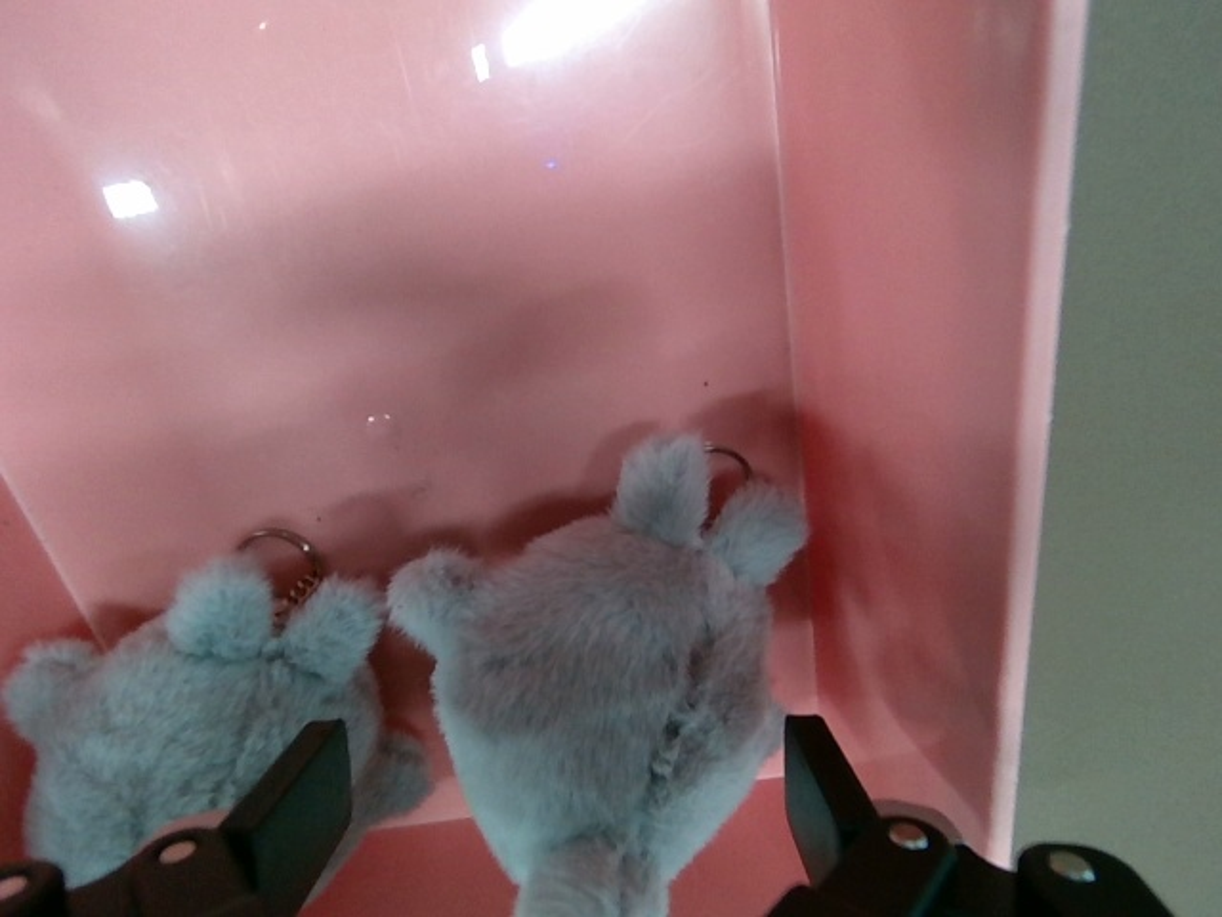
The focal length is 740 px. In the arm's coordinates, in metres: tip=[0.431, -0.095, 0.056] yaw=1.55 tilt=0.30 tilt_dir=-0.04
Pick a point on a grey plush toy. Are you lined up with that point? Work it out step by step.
Grey plush toy: at (608, 715)
Going straight down, the gripper lands at: (566, 730)
Error right in the image ≈ 0.010 m
Error up in the image ≈ 0.009 m
Image right, in the arm's axes = (cos(yaw), sin(yaw)) = (cos(1.55), sin(1.55)) = (0.021, 1.000)
Image up, in the arm's axes = (-sin(yaw), cos(yaw)) = (-1.000, 0.021)
Move = error right · image right + error up · image up = 0.010 · (0.021, 1.000) + 0.009 · (-1.000, 0.021) = (-0.009, 0.010) m
Target = tip + move = (0.431, -0.095) + (-0.009, 0.010) = (0.422, -0.085) m
Length of the move = √((-0.009)² + 0.010²) = 0.013 m
Lined up (within 0.02 m)? 0.013 < 0.02, so yes
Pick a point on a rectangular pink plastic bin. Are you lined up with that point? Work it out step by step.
Rectangular pink plastic bin: at (363, 272)
Going straight down, the gripper lands at: (566, 730)
Error right in the image ≈ -0.050 m
Error up in the image ≈ 0.090 m
Image right, in the arm's axes = (cos(yaw), sin(yaw)) = (cos(1.55), sin(1.55)) = (0.021, 1.000)
Image up, in the arm's axes = (-sin(yaw), cos(yaw)) = (-1.000, 0.021)
Move = error right · image right + error up · image up = -0.050 · (0.021, 1.000) + 0.090 · (-1.000, 0.021) = (-0.091, -0.048) m
Target = tip + move = (0.431, -0.095) + (-0.091, -0.048) = (0.340, -0.143) m
Length of the move = √((-0.091)² + (-0.048)²) = 0.103 m
Lined up (within 0.02 m)? 0.103 ≥ 0.02, so no
